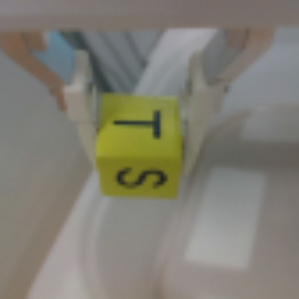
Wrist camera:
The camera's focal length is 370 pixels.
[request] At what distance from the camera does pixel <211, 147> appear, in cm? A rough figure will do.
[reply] 34
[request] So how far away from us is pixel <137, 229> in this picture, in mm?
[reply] 279
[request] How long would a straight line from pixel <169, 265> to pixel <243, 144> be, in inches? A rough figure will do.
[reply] 5
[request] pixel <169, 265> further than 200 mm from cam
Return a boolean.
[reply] True
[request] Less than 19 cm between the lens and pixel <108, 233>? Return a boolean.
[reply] False
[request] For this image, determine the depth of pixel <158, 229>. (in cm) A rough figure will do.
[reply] 29
